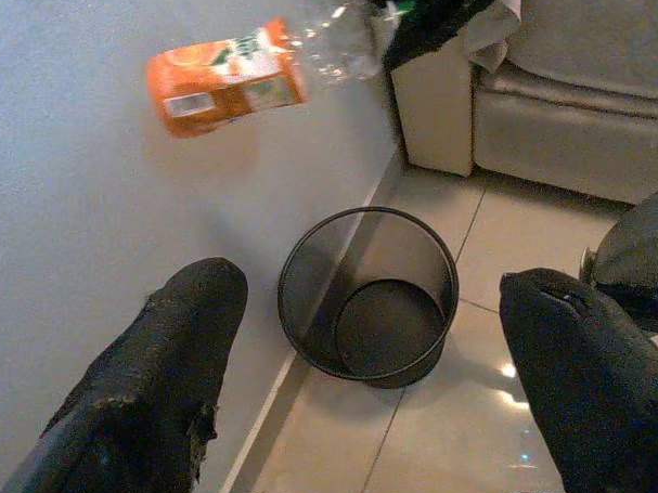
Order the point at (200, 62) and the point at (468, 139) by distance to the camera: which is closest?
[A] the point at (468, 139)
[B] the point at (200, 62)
B

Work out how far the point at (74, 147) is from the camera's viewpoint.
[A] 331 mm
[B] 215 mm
A

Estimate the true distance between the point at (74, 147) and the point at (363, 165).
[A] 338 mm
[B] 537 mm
B

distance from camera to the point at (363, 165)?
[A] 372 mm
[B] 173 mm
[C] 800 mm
C

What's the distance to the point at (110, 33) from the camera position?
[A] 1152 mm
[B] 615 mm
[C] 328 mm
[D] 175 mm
C

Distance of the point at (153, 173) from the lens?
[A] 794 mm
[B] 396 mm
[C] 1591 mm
B

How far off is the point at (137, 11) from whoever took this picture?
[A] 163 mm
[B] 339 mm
B

